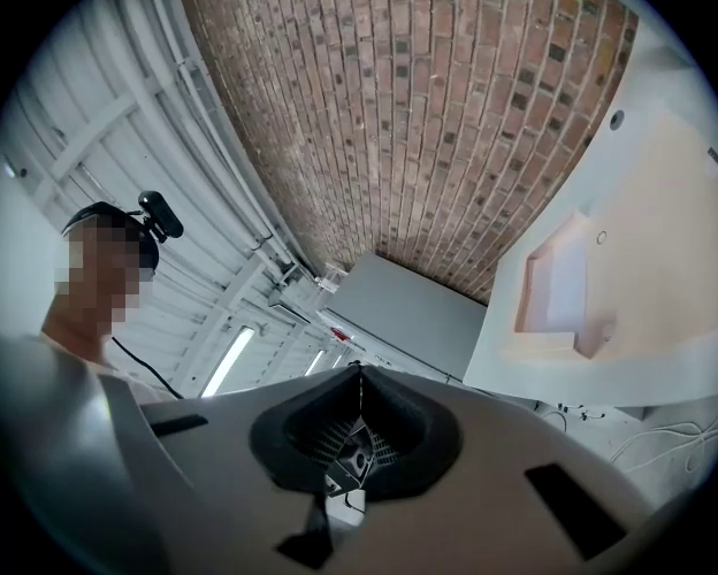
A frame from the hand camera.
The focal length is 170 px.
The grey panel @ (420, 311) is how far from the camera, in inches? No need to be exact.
That's 40 in.
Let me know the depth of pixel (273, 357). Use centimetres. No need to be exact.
It's 355 cm away.
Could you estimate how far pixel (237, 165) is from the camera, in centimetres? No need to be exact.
It's about 108 cm away.
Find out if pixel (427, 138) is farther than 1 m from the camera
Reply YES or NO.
NO
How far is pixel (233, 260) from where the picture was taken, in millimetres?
1805 mm, roughly.
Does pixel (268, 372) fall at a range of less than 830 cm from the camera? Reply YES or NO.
YES
